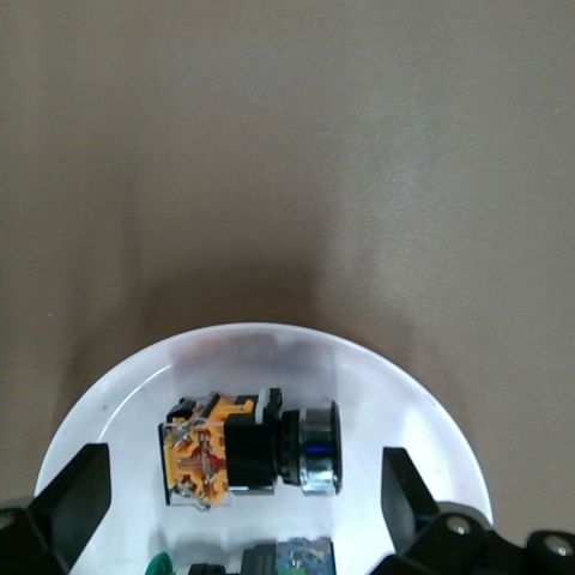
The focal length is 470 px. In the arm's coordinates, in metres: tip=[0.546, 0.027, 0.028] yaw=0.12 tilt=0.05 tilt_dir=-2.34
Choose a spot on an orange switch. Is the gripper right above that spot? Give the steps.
Orange switch: at (253, 452)
Spot straight below the gripper: (251, 451)
Gap right in the picture ~ 0.001 m
Gap up in the picture ~ -0.001 m
Picture right, in the arm's axes = (cos(yaw), sin(yaw)) = (cos(0.12), sin(0.12)) = (0.993, 0.120)
Picture up, in the arm's axes = (-sin(yaw), cos(yaw)) = (-0.120, 0.993)
Move = gap right * picture right + gap up * picture up = 0.001 * (0.993, 0.120) + (-0.001) * (-0.120, 0.993) = (0.001, -0.001) m
Goal = tip + move = (0.546, 0.027) + (0.001, -0.001) = (0.547, 0.026) m
Length of the move = sqrt(0.001**2 + (-0.001)**2) = 0.001 m
Lined up (within 0.02 m)? 0.001 < 0.02, so yes
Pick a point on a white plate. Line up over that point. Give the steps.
White plate: at (398, 401)
Spot straight below the gripper: (251, 451)
Gap right in the picture ~ 0.057 m
Gap up in the picture ~ 0.011 m
Picture right, in the arm's axes = (cos(yaw), sin(yaw)) = (cos(0.12), sin(0.12)) = (0.993, 0.120)
Picture up, in the arm's axes = (-sin(yaw), cos(yaw)) = (-0.120, 0.993)
Move = gap right * picture right + gap up * picture up = 0.057 * (0.993, 0.120) + 0.011 * (-0.120, 0.993) = (0.055, 0.018) m
Goal = tip + move = (0.546, 0.027) + (0.055, 0.018) = (0.601, 0.045) m
Length of the move = sqrt(0.055**2 + 0.018**2) = 0.058 m
Already lined up (within 0.02 m)? 0.058 >= 0.02, so no
